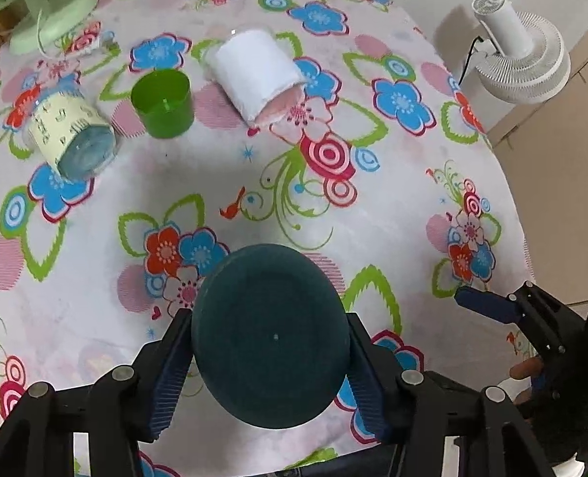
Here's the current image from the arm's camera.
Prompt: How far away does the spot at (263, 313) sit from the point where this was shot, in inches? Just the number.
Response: 3.7

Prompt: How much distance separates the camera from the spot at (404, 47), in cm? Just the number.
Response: 34.5

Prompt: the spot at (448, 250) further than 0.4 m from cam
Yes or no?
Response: no

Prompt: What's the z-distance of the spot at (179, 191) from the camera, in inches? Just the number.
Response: 9.4

